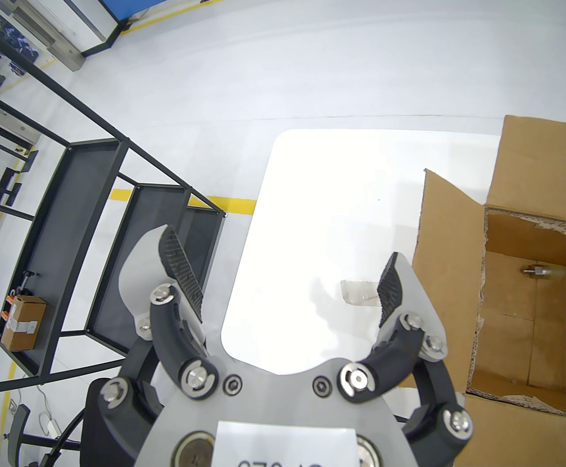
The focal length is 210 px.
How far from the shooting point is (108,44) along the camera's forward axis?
2499 millimetres

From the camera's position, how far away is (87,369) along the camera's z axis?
24.93 inches

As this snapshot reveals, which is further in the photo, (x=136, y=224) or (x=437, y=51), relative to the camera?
(x=437, y=51)

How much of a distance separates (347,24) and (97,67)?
302.1 centimetres

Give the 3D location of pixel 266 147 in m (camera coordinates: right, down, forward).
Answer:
(-0.052, -0.585, 1.363)

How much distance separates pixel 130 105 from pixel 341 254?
2520mm

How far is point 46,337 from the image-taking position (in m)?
0.563

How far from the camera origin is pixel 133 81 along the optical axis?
2.081 metres

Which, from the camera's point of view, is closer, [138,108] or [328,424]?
[328,424]

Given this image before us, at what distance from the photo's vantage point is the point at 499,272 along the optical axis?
36.3 centimetres

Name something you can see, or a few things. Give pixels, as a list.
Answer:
- small brown carton (22, 315)

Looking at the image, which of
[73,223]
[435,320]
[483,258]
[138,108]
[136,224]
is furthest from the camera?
[138,108]

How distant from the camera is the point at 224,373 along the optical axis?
6.2cm

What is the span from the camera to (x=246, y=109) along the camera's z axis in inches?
59.57

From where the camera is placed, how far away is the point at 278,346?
432 mm

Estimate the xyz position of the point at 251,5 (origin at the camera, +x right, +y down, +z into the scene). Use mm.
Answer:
(-229, -2242, 1899)

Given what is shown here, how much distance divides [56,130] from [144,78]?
1.322 m

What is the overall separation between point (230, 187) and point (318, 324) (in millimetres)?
1116
